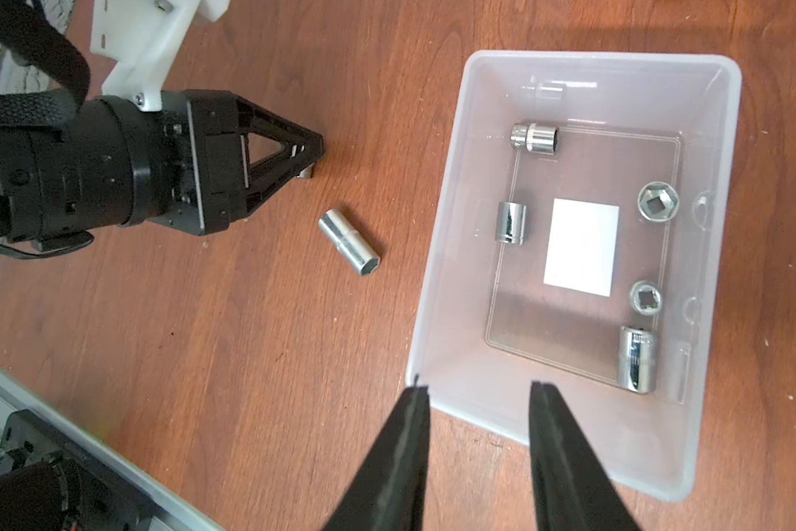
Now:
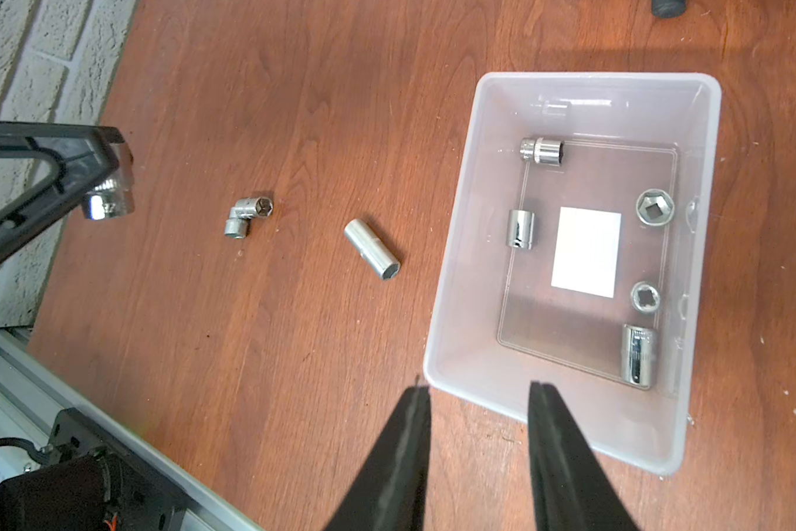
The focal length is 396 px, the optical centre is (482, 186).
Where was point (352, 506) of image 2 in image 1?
on the gripper
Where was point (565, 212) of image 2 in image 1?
[559, 204]
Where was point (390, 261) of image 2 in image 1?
[370, 255]
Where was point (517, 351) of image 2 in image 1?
[507, 352]
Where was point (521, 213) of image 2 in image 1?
[512, 206]
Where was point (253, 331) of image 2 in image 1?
[221, 329]
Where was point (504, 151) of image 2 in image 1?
[494, 137]
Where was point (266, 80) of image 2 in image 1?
[230, 54]
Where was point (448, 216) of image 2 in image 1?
[432, 207]
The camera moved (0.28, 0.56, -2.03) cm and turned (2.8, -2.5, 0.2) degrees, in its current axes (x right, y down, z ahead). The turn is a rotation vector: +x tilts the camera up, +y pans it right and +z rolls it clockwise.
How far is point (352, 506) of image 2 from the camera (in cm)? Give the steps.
In image 1: it moves with the camera, so can't triangulate
Estimated depth ≈ 6.1 cm
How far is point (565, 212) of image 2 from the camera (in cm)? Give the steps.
In image 1: (559, 204)
Lens distortion: small
Without the rotation = (559, 204) rotated by (-2.8, 2.5, -0.2) degrees = (577, 223)
Shift in x = 577 − 565 = 12 px
Pixels from centre = 577 − 482 = 95 px
Depth = (focal length × move right − pixels from centre × move ahead) / shift = (396 × 0.28 − 95 × (-2.03)) / 12 = (110.88 − (-192.85)) / 12 = 303.73 / 12 = 25.3 cm
